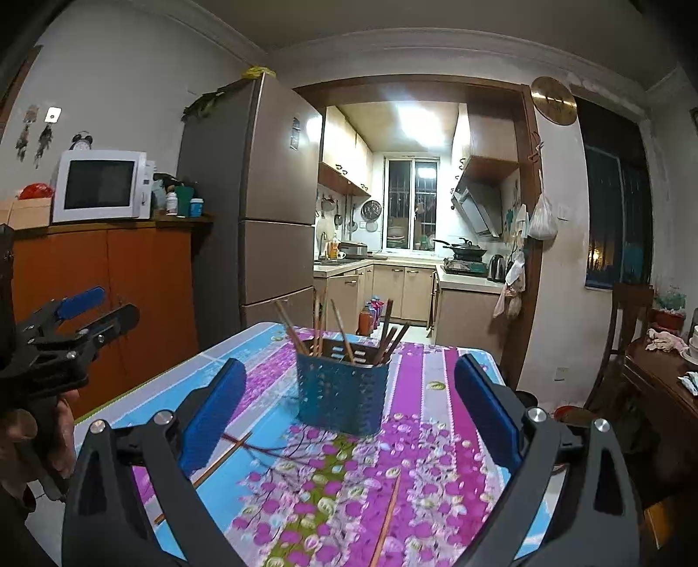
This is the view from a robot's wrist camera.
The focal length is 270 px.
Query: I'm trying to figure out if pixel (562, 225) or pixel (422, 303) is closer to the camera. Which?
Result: pixel (562, 225)
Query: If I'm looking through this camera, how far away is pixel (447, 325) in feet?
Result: 5.7
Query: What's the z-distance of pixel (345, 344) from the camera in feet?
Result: 1.4
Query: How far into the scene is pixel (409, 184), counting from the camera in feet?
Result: 11.7
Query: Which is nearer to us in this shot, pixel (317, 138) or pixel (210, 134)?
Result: pixel (210, 134)
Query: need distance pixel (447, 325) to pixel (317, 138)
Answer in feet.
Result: 4.7
